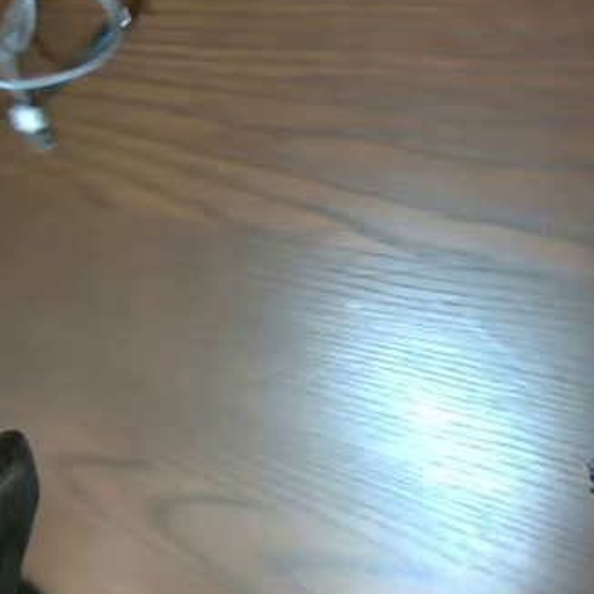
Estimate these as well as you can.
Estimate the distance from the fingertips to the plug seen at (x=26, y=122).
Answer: Estimated at 0.339 m.
